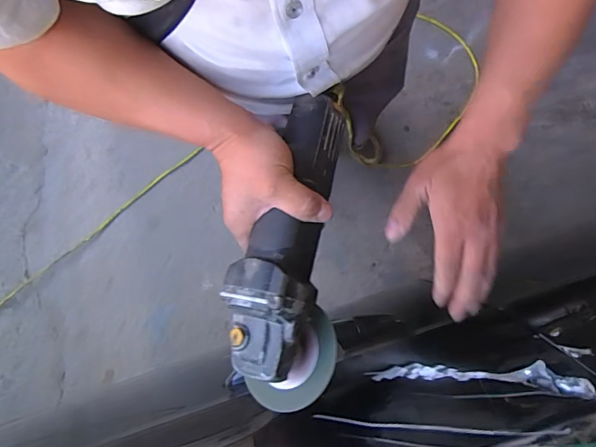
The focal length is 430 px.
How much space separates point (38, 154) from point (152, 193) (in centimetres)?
43.5

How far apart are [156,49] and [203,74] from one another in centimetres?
4.5

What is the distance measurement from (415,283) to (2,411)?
1.25 m

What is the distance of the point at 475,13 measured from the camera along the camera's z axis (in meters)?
1.42

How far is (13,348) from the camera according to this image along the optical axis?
1.41 metres

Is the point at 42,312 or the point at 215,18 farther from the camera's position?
the point at 42,312

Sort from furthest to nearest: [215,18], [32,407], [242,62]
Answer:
1. [32,407]
2. [242,62]
3. [215,18]

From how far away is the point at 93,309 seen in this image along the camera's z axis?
4.611ft

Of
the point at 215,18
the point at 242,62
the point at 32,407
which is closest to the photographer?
the point at 215,18

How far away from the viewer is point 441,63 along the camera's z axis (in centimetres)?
135.4

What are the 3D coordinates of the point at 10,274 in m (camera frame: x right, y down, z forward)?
(-0.884, 0.150, 1.415)

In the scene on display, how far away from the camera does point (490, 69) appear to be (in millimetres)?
364

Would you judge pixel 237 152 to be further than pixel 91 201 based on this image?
No

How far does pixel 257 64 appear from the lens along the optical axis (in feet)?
1.16

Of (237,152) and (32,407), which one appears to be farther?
(32,407)

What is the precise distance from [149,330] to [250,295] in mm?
1125

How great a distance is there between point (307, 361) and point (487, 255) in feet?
0.61

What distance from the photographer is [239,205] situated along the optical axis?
0.37 meters

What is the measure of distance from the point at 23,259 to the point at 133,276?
360 mm

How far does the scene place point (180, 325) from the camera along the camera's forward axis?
1.32 m

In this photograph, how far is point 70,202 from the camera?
56.09 inches

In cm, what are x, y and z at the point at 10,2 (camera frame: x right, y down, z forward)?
(-19.0, -14.7, 28.5)

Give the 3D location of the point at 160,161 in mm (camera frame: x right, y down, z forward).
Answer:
(-436, -203, 1388)
